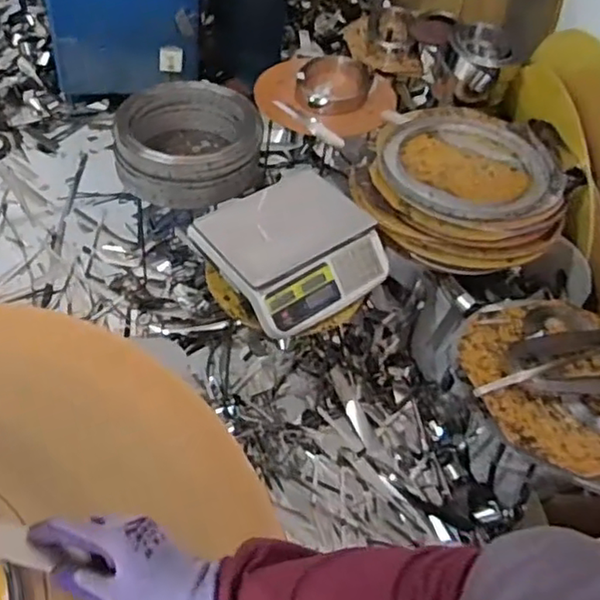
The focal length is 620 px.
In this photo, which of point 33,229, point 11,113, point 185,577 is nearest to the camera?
point 185,577

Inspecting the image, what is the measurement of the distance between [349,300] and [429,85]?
2.883 ft

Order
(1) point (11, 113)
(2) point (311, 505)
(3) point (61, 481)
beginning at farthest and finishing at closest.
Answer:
(1) point (11, 113) → (2) point (311, 505) → (3) point (61, 481)

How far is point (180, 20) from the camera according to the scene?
7.323ft

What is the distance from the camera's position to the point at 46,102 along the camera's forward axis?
2326 mm

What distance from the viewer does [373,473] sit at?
1.576 m

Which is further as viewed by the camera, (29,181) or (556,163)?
(29,181)

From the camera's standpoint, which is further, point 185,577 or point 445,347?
point 445,347

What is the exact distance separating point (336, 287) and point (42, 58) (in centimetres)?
189.7

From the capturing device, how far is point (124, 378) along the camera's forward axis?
733 mm

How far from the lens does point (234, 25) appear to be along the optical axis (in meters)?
2.457

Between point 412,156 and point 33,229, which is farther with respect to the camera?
point 33,229

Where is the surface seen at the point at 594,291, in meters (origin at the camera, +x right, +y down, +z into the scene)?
(0.649, -0.022, 1.565)

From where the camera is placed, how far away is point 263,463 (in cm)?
154.6

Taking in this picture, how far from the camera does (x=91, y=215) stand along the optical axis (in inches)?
78.77

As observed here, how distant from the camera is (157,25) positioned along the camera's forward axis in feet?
7.337

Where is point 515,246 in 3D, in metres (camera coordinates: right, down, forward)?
(0.461, -0.121, 1.486)

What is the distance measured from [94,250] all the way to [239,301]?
82.9 cm

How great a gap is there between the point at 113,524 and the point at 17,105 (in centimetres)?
229.2

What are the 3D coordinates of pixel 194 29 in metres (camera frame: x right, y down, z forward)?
(-0.406, -1.038, 2.292)

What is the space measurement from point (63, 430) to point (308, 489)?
0.933m

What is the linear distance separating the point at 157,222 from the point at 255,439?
826 millimetres

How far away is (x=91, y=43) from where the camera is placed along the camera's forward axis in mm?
2212
